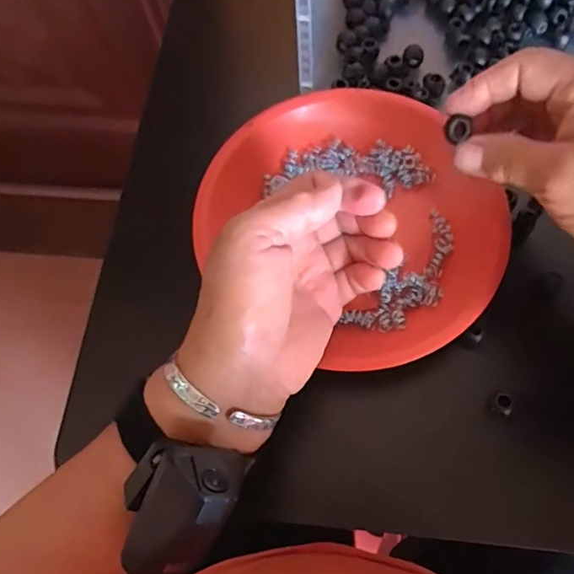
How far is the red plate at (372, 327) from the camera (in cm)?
34.8
